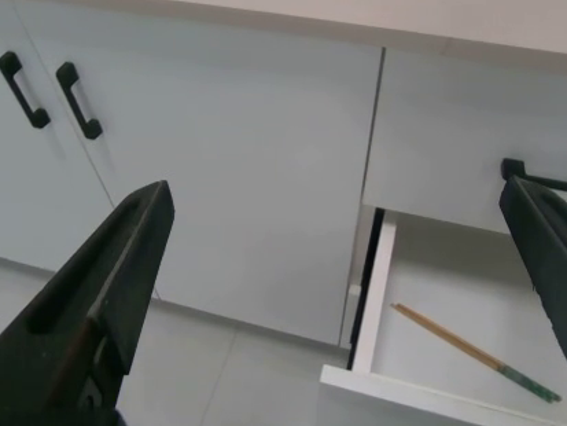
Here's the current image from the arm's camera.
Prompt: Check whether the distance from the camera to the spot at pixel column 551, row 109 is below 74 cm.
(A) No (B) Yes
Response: (B) Yes

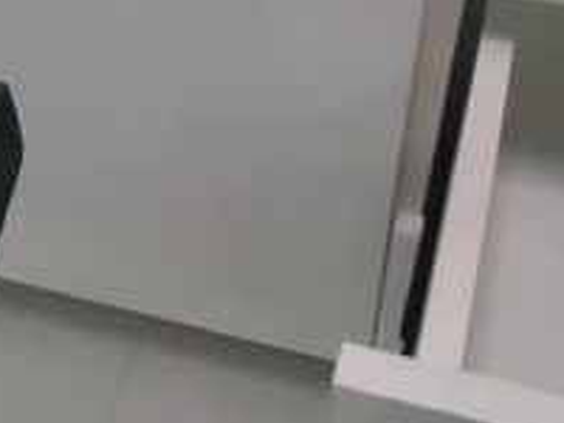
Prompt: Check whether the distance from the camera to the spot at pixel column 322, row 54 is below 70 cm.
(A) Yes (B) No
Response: (A) Yes

